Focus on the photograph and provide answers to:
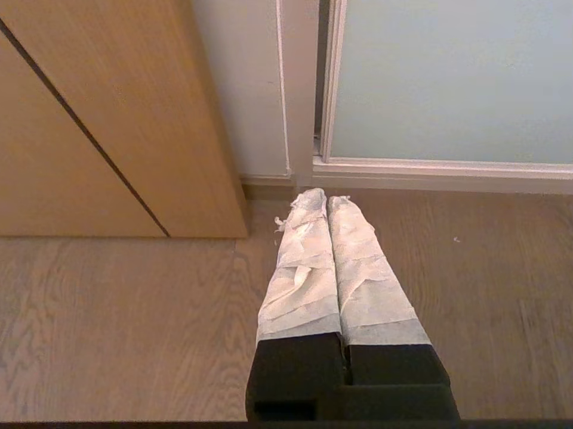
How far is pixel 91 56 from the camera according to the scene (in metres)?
0.345

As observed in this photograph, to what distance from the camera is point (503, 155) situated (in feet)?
2.331

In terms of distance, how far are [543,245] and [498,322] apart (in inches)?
7.48

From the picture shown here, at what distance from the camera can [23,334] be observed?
69.8 cm

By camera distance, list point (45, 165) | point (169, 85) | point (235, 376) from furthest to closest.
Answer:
point (235, 376), point (45, 165), point (169, 85)

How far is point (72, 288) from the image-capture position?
0.731 meters

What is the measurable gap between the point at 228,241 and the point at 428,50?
478 mm

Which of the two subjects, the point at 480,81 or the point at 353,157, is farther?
the point at 353,157

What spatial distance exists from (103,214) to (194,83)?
37.1 cm

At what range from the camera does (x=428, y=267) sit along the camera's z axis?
732 mm

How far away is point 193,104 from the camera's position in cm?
40.1

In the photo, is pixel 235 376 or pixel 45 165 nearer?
pixel 45 165

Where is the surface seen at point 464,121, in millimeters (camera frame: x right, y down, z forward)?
(291, -152, 631)

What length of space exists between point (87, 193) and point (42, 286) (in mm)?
288

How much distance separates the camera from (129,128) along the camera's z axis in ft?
1.433

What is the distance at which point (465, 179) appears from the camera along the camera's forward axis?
76.7 cm

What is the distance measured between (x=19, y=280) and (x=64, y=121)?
1.559ft

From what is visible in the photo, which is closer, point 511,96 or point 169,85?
point 169,85

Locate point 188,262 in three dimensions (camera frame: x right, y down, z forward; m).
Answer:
(-0.189, 0.094, 0.748)

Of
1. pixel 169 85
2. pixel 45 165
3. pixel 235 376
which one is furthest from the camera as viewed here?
pixel 235 376

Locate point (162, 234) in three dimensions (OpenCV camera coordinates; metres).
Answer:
(-0.234, 0.038, 0.729)

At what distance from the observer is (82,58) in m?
0.346

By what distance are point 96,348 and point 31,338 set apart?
0.126 m
